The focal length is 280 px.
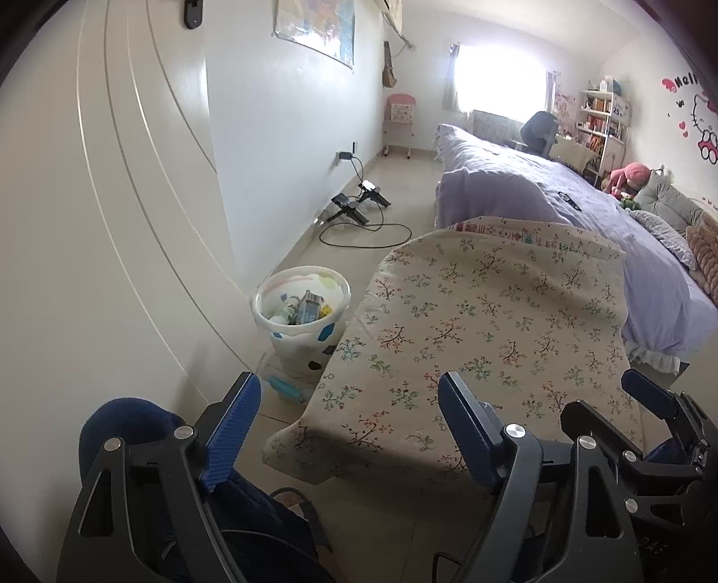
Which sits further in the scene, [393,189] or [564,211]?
[393,189]

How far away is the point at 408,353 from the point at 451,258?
0.872 feet

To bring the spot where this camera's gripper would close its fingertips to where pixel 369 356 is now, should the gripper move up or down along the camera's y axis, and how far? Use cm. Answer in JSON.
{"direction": "down", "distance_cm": 4.4}

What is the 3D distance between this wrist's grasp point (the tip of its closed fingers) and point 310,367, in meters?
0.445

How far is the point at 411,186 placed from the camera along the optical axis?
6.468 ft

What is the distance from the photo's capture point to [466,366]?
1.254 ft

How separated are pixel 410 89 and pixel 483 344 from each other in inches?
128.09

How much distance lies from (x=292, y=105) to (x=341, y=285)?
84.4 centimetres

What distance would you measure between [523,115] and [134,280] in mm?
3616

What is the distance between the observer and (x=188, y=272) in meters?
0.423

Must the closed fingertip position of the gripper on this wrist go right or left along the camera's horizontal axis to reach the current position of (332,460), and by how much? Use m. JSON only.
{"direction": "left", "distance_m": 0.028}

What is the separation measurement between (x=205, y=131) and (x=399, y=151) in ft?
10.213

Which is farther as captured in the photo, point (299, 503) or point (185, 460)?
point (299, 503)

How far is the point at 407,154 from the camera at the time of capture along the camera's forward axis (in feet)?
9.546

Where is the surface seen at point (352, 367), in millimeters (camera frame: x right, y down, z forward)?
(2, 92, 384)

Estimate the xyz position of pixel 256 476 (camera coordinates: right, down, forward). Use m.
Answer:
(-0.222, 0.405, 0.524)

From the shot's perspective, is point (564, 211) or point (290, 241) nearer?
point (564, 211)

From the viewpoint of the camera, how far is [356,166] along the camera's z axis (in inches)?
75.36

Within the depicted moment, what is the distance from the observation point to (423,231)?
138.7cm

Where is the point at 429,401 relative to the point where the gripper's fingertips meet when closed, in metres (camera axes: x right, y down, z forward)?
(0.104, 0.097, 0.210)

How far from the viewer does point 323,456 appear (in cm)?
35.6

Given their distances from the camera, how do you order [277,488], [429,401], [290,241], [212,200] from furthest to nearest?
[290,241]
[277,488]
[212,200]
[429,401]

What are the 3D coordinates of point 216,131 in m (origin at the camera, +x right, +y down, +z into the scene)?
(-0.354, -0.450, 0.558)

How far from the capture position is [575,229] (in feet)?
1.417

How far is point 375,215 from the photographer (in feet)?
4.982

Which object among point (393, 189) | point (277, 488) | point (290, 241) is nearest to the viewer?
point (277, 488)

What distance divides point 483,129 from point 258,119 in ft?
8.561
